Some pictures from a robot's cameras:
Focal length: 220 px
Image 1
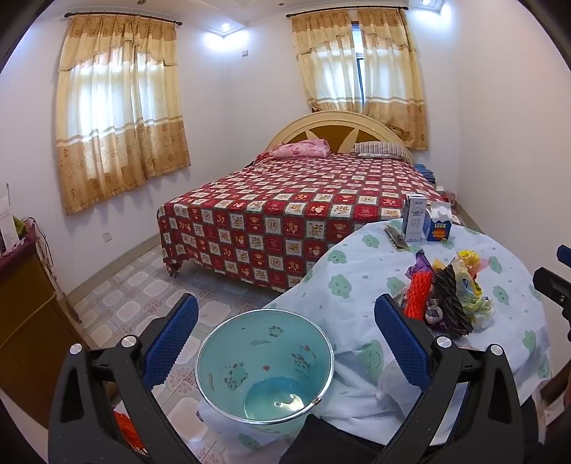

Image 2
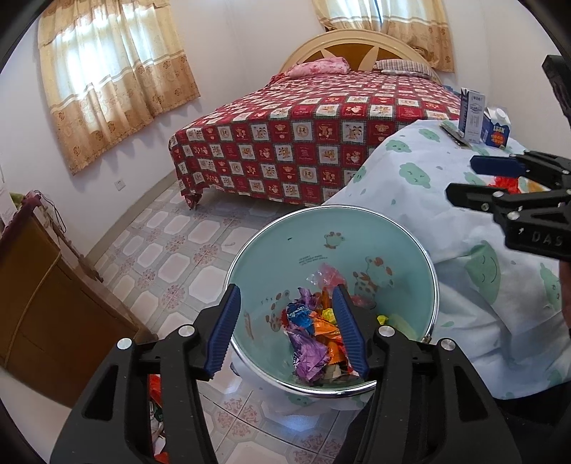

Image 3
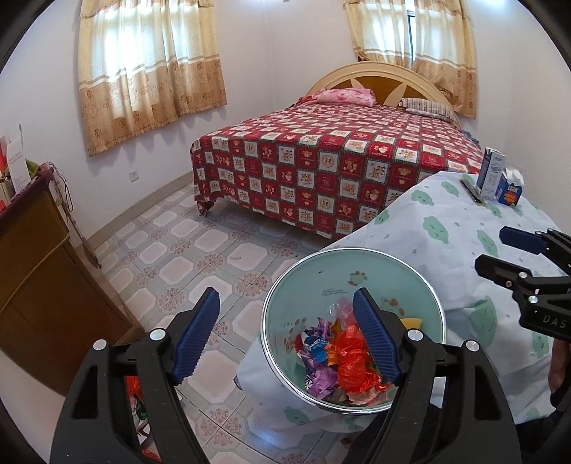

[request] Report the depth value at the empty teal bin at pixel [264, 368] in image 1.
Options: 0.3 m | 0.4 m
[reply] 0.4 m
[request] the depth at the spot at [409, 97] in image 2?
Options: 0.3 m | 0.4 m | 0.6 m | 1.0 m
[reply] 0.6 m
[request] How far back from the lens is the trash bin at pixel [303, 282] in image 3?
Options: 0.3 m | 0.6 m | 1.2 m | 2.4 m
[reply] 0.3 m
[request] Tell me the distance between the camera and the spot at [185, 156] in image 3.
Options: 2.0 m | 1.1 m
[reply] 2.0 m
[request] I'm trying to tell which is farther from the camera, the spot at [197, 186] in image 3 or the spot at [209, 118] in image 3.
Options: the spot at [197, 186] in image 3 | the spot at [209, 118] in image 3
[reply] the spot at [209, 118] in image 3
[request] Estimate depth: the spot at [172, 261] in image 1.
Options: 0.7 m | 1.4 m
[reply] 1.4 m
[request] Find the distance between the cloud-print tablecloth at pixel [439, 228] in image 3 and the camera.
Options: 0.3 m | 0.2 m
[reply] 0.3 m
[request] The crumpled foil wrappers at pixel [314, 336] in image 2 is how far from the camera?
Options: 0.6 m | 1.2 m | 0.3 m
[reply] 0.3 m
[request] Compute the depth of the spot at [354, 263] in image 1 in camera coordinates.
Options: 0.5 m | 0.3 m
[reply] 0.5 m
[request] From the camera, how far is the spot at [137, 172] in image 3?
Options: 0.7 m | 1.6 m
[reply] 1.6 m
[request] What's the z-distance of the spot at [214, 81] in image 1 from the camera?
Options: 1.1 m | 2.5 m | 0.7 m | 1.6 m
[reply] 2.5 m
